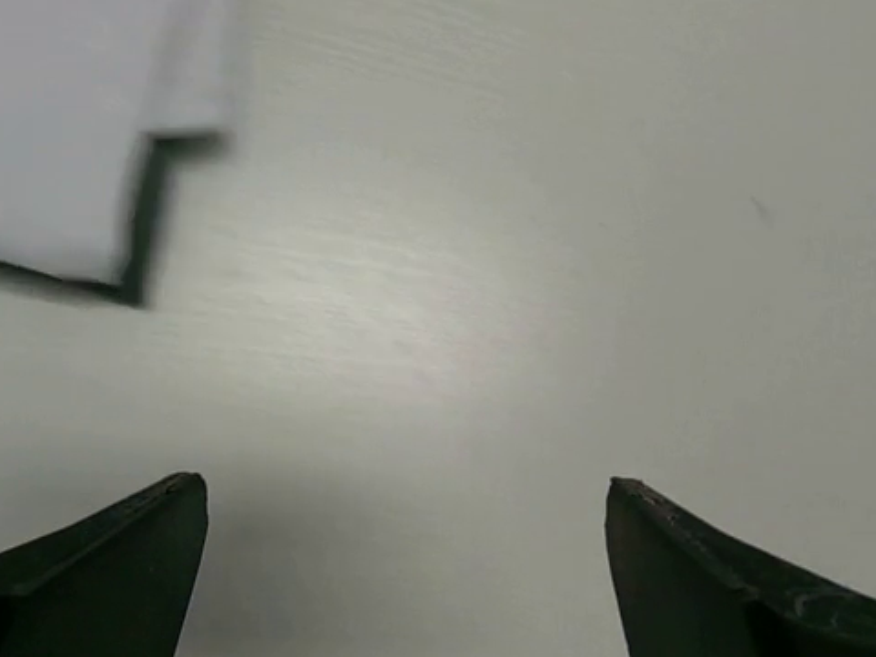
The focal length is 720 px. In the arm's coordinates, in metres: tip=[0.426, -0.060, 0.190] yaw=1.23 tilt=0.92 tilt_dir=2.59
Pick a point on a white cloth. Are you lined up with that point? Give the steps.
White cloth: pixel (17, 86)
Spot straight below the gripper: (312, 450)
Offset right in the image: about -0.111 m
Offset up in the image: about 0.134 m
Image right, in the arm's axes = (cos(yaw), sin(yaw)) = (cos(1.23), sin(1.23)) = (0.334, 0.942)
Image up, in the arm's axes = (-sin(yaw), cos(yaw)) = (-0.942, 0.334)
Move = offset right * image right + offset up * image up = -0.111 * (0.334, 0.942) + 0.134 * (-0.942, 0.334) = (-0.163, -0.060) m
Target = tip + move = (0.426, -0.060) + (-0.163, -0.060) = (0.263, -0.120) m
Distance to move = sqrt((-0.163)^2 + (-0.060)^2) = 0.174 m
Lined up (within 0.02 m)? 0.174 >= 0.02, so no
